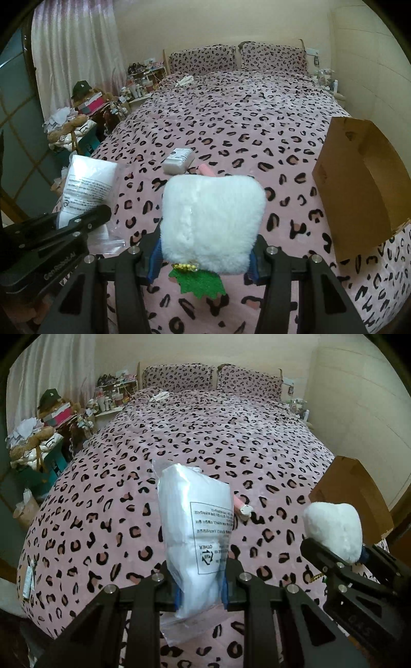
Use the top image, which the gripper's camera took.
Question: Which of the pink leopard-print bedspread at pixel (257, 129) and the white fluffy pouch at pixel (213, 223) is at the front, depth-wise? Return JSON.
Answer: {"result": "white fluffy pouch"}

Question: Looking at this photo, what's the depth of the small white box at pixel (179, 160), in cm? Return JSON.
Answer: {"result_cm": 40.3}

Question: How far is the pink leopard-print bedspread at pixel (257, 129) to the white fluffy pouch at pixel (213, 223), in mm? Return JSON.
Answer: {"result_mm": 490}

